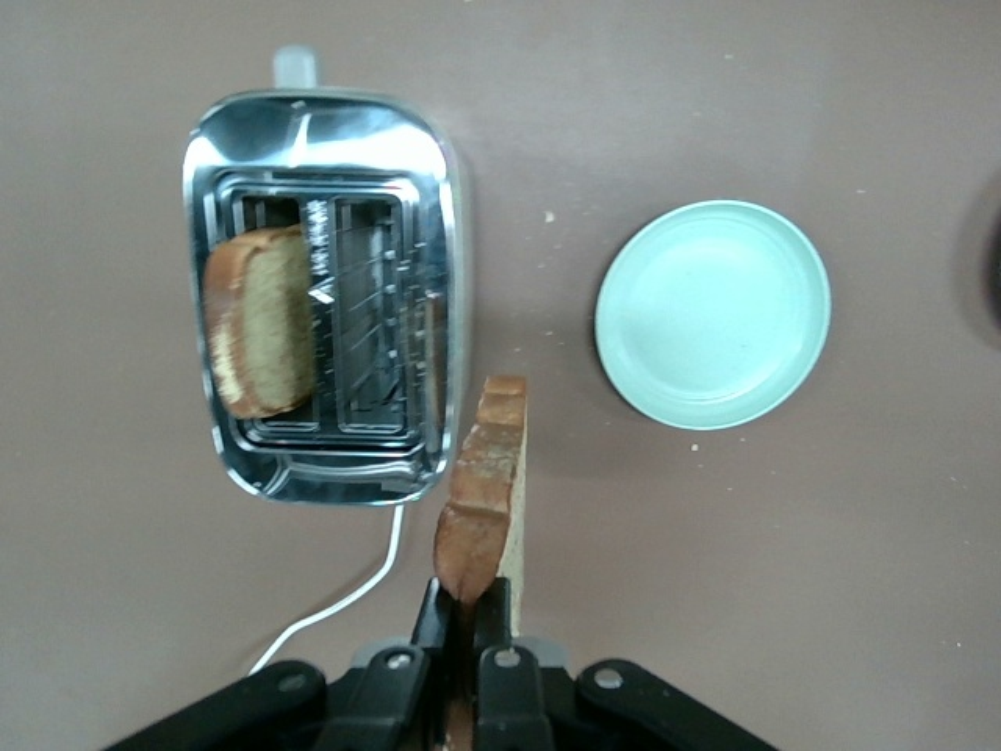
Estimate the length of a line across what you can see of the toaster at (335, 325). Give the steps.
Physical size ≈ 28.1 cm
Edges: (309, 50), (352, 502)
Size in the image = sqrt((352 - 309)^2 + (502 - 50)^2) = 454 px
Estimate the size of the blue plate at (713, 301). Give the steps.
Physical size ≈ 19.9 cm
Edges: (596, 315), (829, 315)
Size in the image = 829 - 596 = 233 px
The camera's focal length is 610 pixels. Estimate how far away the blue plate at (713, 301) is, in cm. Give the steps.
Distance from the camera = focal length * physical size / size in the image = 610 * 19.9 / 233 = 52.1 cm
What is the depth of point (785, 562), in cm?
61.0
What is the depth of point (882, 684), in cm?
65.4
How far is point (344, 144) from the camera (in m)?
0.33
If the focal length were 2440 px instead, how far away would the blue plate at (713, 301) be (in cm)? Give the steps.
Distance from the camera = focal length * physical size / size in the image = 2440 * 19.9 / 233 = 208.4 cm
